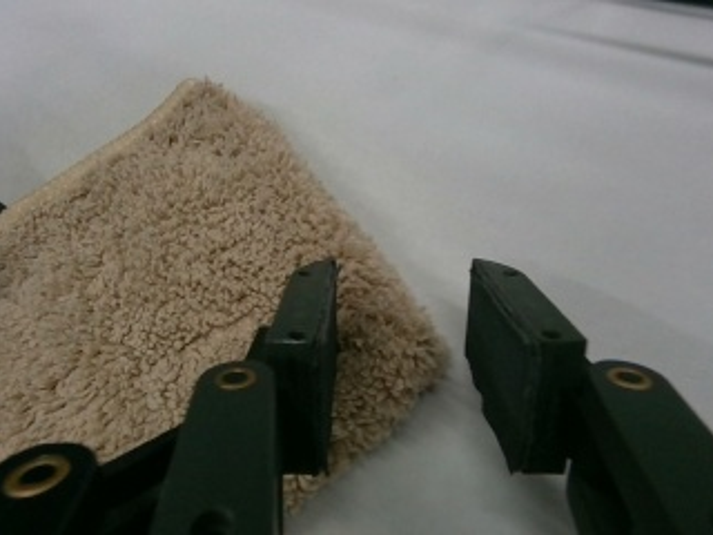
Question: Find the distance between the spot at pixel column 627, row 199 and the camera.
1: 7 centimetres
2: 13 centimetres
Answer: 2: 13 centimetres

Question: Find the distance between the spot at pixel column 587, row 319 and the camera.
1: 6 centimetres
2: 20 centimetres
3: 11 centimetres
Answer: 3: 11 centimetres

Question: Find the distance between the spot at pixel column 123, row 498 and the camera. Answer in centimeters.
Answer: 6 centimetres

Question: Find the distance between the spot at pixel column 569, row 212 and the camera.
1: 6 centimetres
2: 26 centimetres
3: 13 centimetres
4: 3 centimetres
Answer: 3: 13 centimetres

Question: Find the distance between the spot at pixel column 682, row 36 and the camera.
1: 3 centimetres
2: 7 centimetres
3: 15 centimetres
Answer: 3: 15 centimetres

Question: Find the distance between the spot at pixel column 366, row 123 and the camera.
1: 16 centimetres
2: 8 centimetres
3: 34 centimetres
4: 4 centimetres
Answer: 1: 16 centimetres

